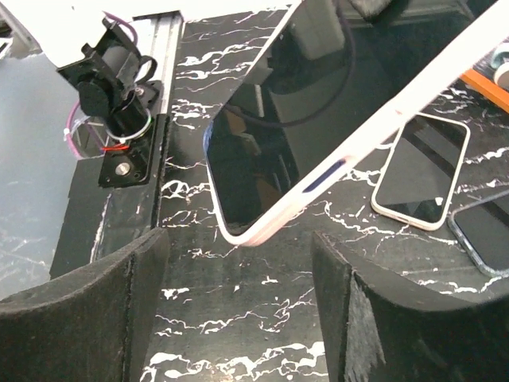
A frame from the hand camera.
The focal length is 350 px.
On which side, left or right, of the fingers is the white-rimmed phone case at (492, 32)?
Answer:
right
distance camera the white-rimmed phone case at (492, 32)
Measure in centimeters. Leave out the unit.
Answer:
8.5
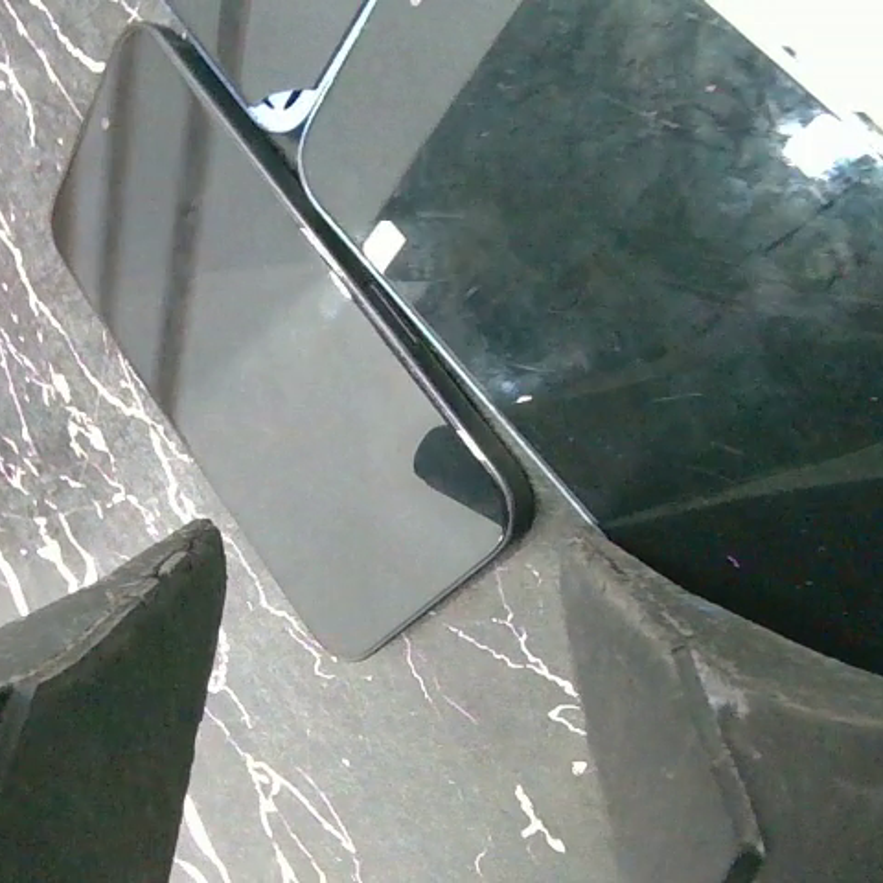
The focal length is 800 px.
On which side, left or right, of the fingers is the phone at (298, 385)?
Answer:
left
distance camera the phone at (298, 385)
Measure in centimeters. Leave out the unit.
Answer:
18.5
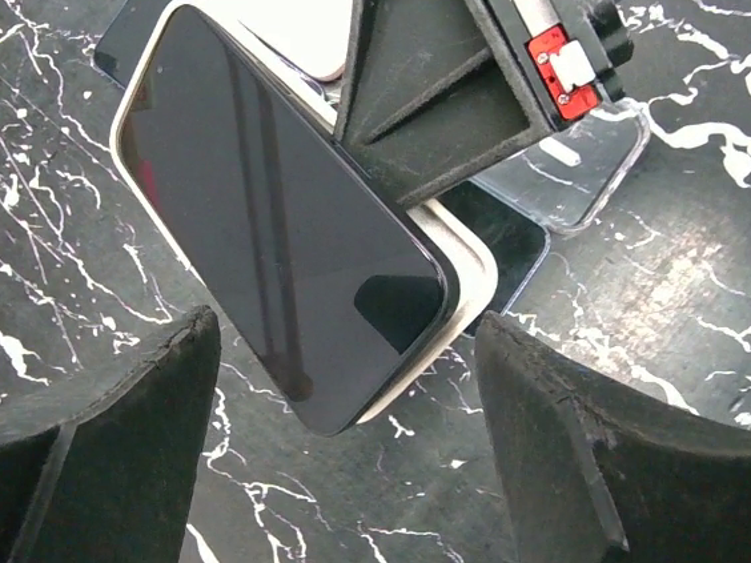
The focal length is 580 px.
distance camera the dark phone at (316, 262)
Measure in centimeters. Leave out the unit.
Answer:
17.5
